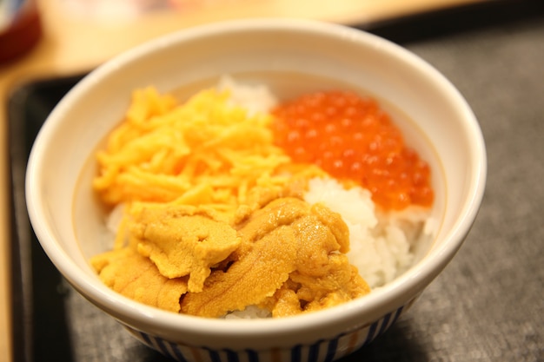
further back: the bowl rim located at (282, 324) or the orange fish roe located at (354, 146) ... the orange fish roe
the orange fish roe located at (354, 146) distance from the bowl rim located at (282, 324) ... 0.099 metres
